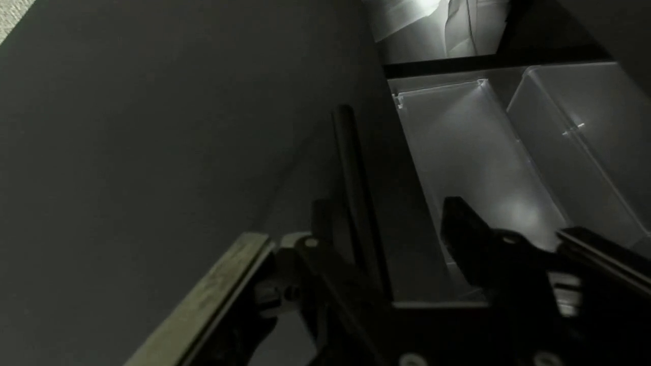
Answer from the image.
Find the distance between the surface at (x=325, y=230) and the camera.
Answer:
13.8 cm
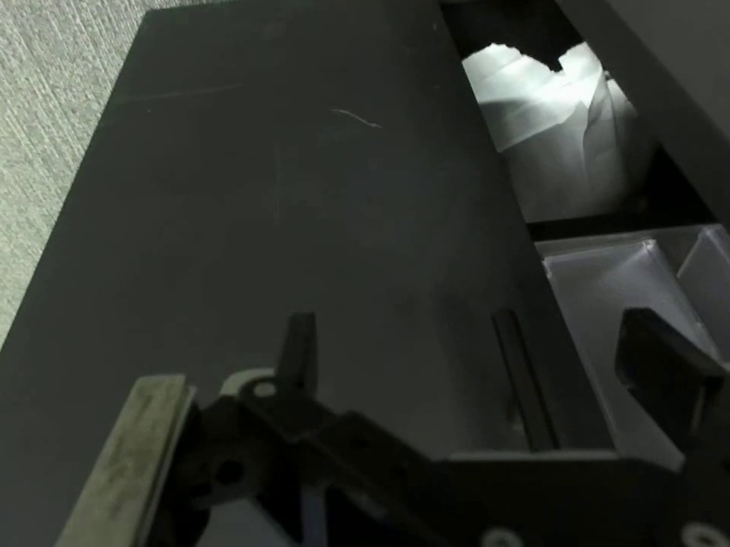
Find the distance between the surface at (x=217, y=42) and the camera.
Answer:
50.3 cm
